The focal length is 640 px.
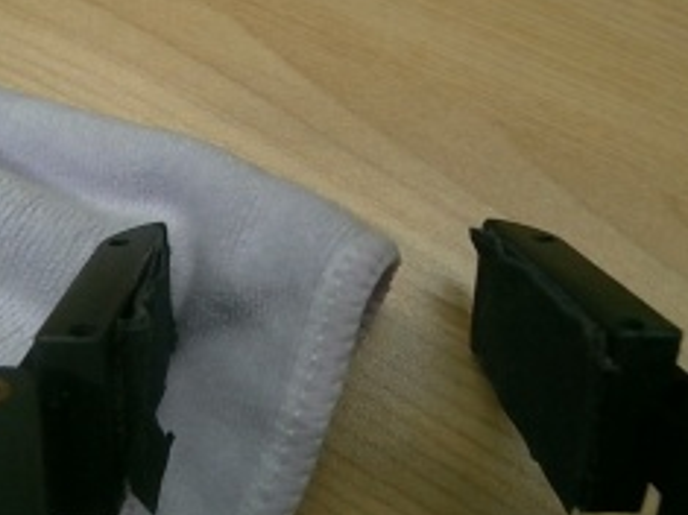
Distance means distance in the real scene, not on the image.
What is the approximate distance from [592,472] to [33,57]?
128mm

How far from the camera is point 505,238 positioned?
9.1 cm

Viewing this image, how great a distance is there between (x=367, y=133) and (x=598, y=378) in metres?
0.073

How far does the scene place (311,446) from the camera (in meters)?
0.089

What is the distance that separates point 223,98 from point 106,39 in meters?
0.031

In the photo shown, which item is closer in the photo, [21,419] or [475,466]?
[21,419]

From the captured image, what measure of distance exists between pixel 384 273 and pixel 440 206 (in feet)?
0.114

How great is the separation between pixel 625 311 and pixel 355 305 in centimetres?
3.4

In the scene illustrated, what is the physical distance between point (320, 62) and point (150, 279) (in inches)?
2.79

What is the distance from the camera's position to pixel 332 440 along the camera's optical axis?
4.40 inches

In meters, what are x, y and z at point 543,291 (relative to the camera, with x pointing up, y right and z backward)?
(-0.004, 0.023, -0.079)

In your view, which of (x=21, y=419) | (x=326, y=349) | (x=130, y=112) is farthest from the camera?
(x=130, y=112)

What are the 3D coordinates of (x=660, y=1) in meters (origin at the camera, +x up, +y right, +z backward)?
(0.056, 0.068, -0.144)

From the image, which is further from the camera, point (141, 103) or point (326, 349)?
point (141, 103)

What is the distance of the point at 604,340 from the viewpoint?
0.228 ft

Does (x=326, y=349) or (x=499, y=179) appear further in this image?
(x=499, y=179)

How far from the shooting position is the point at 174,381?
0.096m

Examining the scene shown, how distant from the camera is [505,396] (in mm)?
91

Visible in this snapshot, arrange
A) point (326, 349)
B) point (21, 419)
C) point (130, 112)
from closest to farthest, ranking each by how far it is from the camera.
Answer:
point (21, 419) → point (326, 349) → point (130, 112)

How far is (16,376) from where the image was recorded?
2.43 inches

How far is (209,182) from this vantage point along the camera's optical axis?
0.099 metres

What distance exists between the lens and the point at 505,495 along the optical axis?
11.1 cm

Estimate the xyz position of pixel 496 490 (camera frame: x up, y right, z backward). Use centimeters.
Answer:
(-3.8, 2.5, -11.1)
